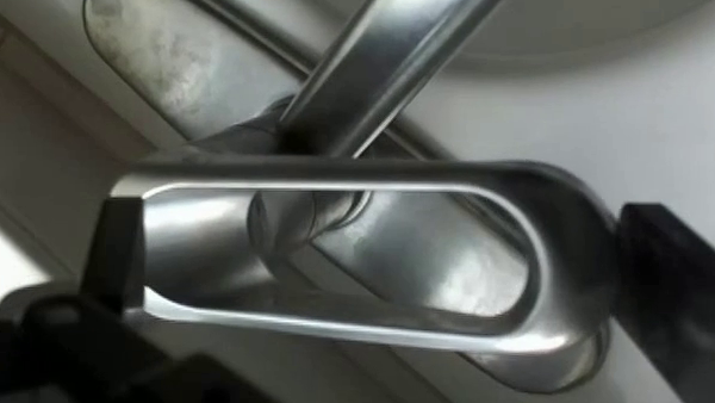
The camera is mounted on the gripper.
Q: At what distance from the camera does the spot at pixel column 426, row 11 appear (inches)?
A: 8.4 in
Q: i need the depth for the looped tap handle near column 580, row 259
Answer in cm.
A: 17.0 cm
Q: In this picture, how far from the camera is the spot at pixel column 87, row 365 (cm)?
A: 10.1 cm
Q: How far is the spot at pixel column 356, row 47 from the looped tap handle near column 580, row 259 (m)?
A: 0.097 m
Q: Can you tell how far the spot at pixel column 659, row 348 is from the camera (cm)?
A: 15.5 cm
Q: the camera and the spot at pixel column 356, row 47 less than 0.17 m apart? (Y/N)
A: N
